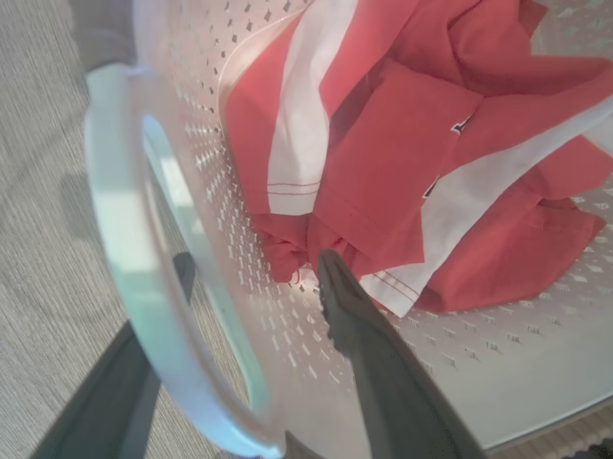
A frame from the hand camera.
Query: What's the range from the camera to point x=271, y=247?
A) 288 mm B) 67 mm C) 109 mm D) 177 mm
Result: D) 177 mm
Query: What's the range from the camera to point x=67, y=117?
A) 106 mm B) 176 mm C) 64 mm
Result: B) 176 mm
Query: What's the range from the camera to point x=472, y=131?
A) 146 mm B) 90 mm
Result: A) 146 mm
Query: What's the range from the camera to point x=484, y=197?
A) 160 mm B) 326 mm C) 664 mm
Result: A) 160 mm
